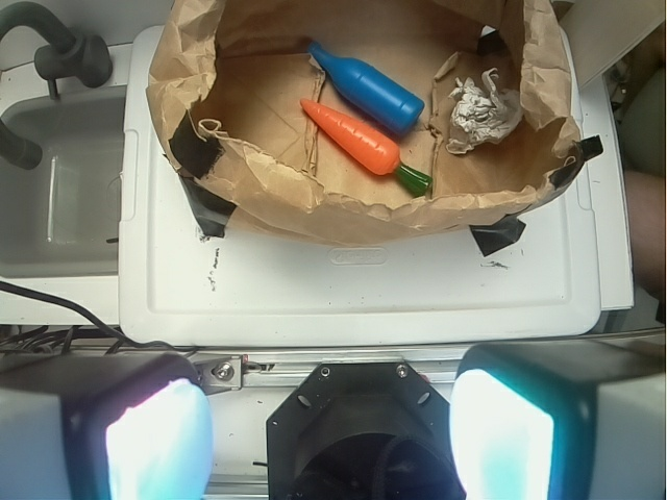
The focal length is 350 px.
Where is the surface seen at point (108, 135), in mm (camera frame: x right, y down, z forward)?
(-226, -129, 359)

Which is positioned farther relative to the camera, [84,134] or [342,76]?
[84,134]

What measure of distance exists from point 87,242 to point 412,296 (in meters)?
0.346

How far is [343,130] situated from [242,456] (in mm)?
282

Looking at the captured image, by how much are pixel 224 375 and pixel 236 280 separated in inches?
3.04

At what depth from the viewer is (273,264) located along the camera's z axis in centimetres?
29.1

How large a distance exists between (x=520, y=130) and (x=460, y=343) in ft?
0.574

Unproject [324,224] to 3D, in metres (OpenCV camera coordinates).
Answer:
(0.004, -0.016, 0.176)

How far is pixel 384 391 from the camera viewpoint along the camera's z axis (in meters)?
0.256

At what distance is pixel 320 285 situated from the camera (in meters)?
0.288

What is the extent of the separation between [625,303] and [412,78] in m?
0.275

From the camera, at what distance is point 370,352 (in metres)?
0.283

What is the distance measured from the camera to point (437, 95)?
288 millimetres

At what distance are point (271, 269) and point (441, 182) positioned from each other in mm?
159

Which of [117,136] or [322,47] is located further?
[117,136]

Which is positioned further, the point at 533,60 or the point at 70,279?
the point at 70,279

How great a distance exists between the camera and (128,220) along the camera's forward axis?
0.970ft

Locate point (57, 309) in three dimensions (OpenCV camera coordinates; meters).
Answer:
(-0.234, 0.049, 0.295)

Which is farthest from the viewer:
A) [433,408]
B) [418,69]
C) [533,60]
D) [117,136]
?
[117,136]

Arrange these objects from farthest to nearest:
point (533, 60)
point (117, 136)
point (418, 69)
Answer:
1. point (117, 136)
2. point (418, 69)
3. point (533, 60)

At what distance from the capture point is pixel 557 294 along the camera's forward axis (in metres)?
0.283

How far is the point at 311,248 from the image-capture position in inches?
11.42

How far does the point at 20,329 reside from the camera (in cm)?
29.7
